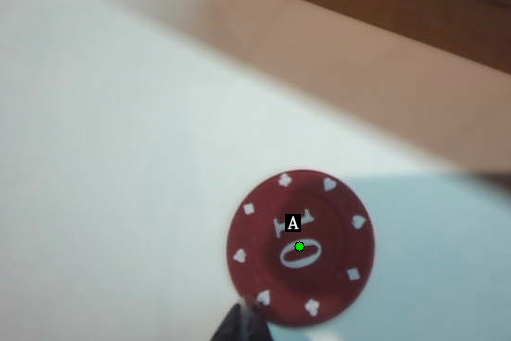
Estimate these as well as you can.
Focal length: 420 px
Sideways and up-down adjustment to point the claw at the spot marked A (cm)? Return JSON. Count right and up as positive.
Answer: {"right_cm": 1.2, "up_cm": 0.2}
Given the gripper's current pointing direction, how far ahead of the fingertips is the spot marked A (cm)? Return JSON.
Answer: {"result_cm": 1.6}
